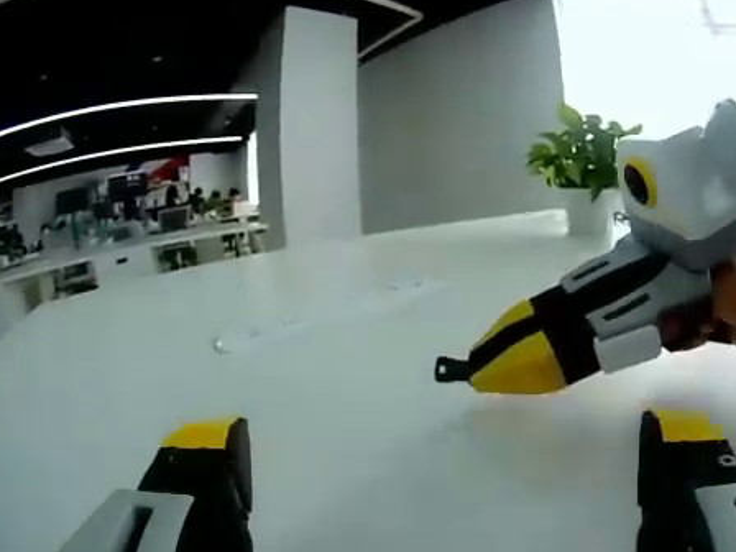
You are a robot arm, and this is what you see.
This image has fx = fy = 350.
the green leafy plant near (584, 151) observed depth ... 0.7 meters
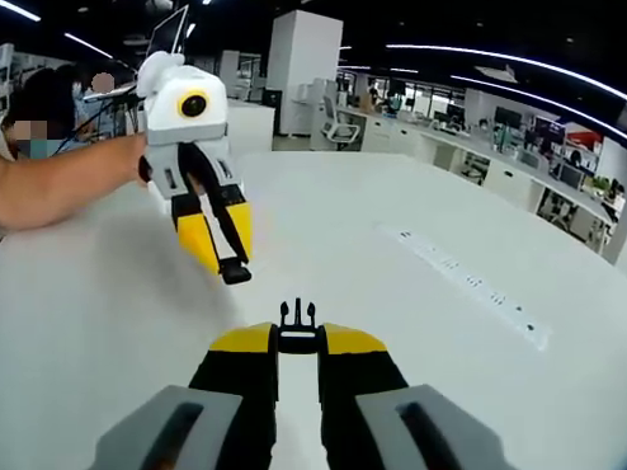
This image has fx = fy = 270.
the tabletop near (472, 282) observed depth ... 0.3 meters
